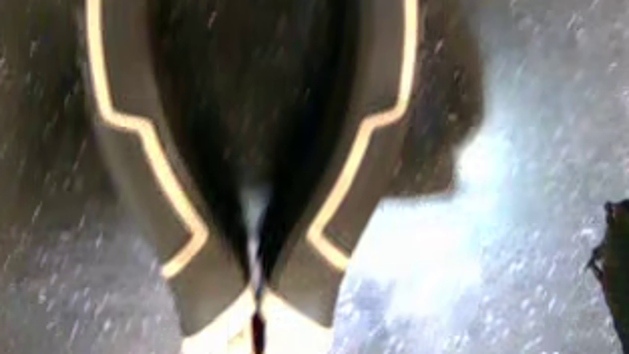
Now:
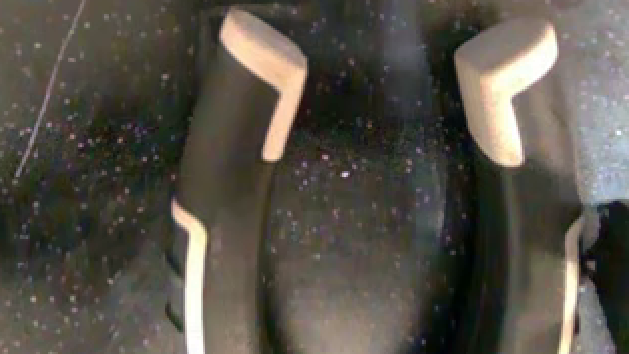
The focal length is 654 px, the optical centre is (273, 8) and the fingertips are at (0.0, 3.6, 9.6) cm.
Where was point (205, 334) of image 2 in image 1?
[106, 55]
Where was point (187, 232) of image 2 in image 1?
out of view
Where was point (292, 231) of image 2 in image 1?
out of view
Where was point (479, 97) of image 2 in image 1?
out of view
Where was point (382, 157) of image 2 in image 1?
out of view
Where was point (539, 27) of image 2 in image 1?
out of view
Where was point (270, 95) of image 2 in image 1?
out of view
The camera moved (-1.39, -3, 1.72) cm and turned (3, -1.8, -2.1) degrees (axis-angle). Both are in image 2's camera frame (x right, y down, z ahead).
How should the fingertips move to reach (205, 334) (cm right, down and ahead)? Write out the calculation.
In image 1: (106, 55)
Lens distortion: small
With the camera's turn undone = (106, 55) rotated by (-3, 1.8, 2.1) degrees = (125, 83)
Parallax in y = 83 − 334 = -251 px
Pixels from centre = 83 − 8 = 75 px
Depth = (focal length × move down − pixels from centre × move ahead) ÷ parallax = (654 × (-3) − 75 × 1.72) ÷ (-251) = (-1962 − 129) ÷ (-251) = -2091 ÷ (-251) = 8.3 cm
Right of the camera = (x − centre x) × depth ÷ focal length = (205 − 273) × 8.3 ÷ 654 = -0.9 cm
Down from the camera = (y − centre y) × depth ÷ focal length = (334 − 8) × 8.3 ÷ 654 = 4.1 cm
From the fingertips = (right, down, depth) − fingertips = (-0.9, 4.1, 8.3) − (0.0, 3.6, 9.6) = (-0.9, 0.5, -1.3) cm
Would closing now pinch that exact spot? yes
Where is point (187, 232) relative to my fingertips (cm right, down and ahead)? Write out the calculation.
In image 1: out of view, so can't triangulate
Depth by eye ≈ 8.2 cm
Right of the camera = (x − centre x) × depth ÷ focal length = (187 − 273) × 8.2 ÷ 654 = -1.1 cm
Down from the camera = (y − centre y) × depth ÷ focal length = (232 − 8) × 8.2 ÷ 654 = 2.8 cm
From the fingertips = (right, down, depth) − fingertips = (-1.1, 2.8, 8.2) − (0.0, 3.6, 9.6) = (-1.1, -0.8, -1.4) cm
Would closing now pinch that exact spot? maybe
